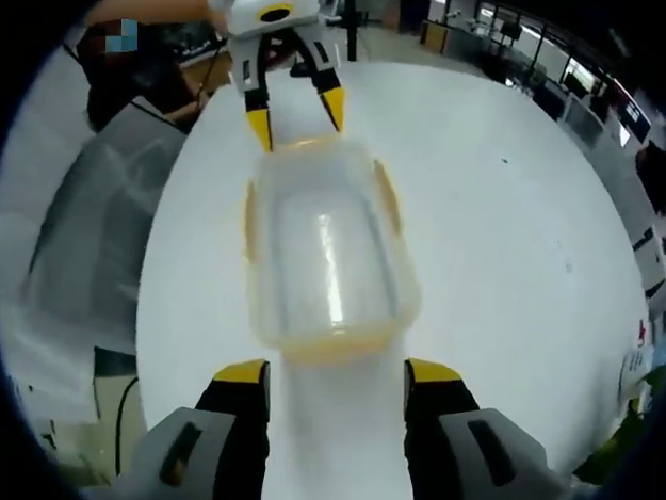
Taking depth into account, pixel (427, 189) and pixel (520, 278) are six inches apart.
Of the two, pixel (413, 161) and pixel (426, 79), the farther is pixel (426, 79).
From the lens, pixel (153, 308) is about eight inches away.
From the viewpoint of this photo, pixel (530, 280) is eight inches away.
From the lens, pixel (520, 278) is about eight inches away.
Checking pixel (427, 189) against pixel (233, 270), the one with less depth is pixel (233, 270).
